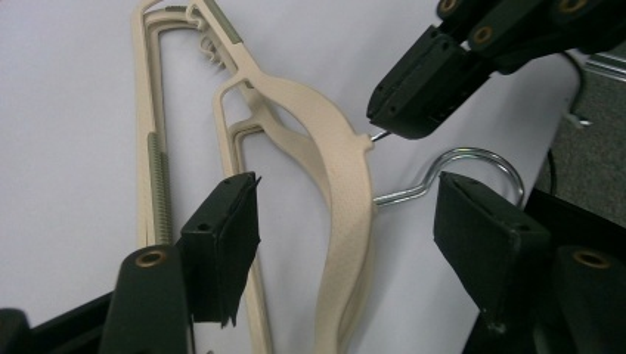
<question>Estimate depth: the point at (x=539, y=87). A rough figure will do.</question>
<answer>About 0.19 m from the camera.</answer>
<question>Estimate depth: the point at (x=104, y=121). A rough figure will do.</question>
<answer>About 0.23 m from the camera.</answer>
<question>The point at (x=129, y=58) closer than the point at (x=303, y=279)? (Y/N)</question>
<answer>N</answer>
<question>For the point at (x=301, y=96) and the point at (x=275, y=204), which is farther from the camera?</question>
<answer>The point at (x=275, y=204).</answer>
